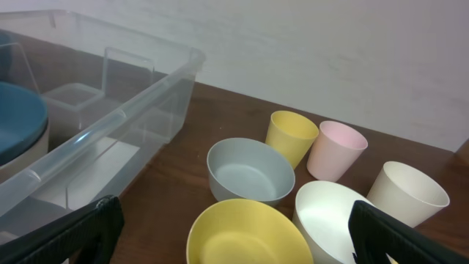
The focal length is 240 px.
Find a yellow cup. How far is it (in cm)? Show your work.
Pixel: (290, 135)
Opposite edges: (270, 122), (308, 149)
Apparent span = sqrt((308 - 270)**2 + (149 - 122)**2) = 47 px
True span ~ 6.9 cm
Depth = focal length * true span / apparent span = 240 * 6.9 / 47 = 35.2 cm
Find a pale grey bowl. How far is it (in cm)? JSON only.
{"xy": [251, 175], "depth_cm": 36.2}
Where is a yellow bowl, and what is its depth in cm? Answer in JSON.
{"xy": [243, 233], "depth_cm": 26.9}
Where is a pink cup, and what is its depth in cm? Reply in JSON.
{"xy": [339, 145], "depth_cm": 34.1}
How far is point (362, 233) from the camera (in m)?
0.084
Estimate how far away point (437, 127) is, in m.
0.596
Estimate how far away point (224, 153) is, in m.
0.350
